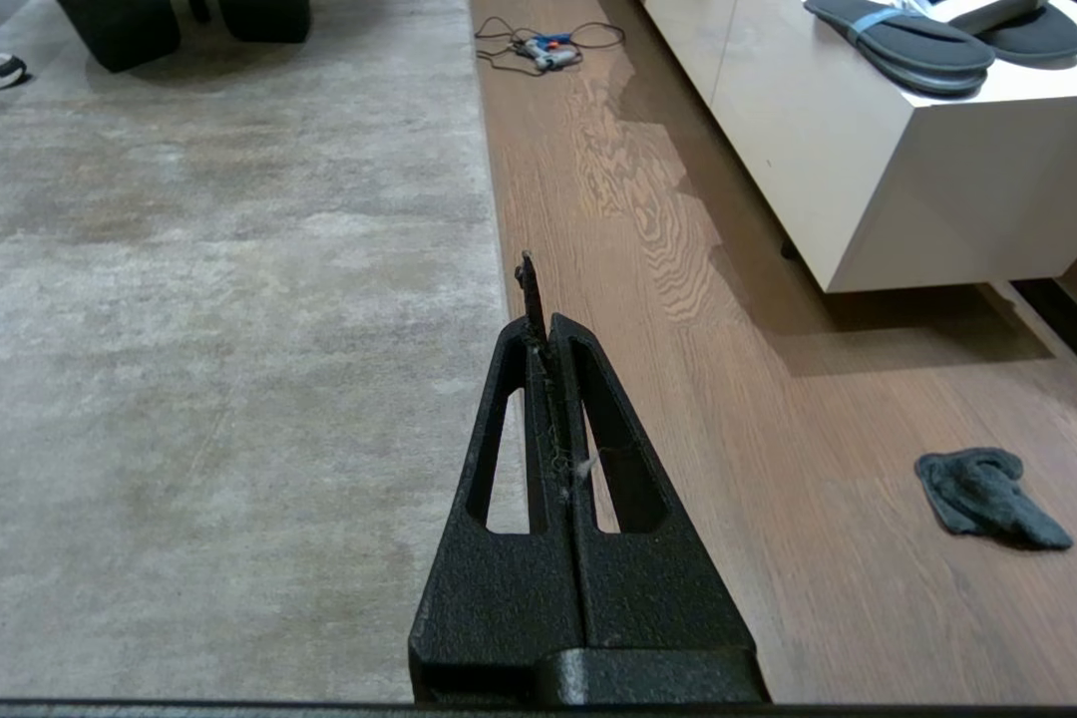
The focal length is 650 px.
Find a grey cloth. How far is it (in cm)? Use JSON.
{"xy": [970, 477], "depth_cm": 80.1}
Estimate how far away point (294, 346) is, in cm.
104.1
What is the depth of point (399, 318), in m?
1.078
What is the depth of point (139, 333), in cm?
106.3
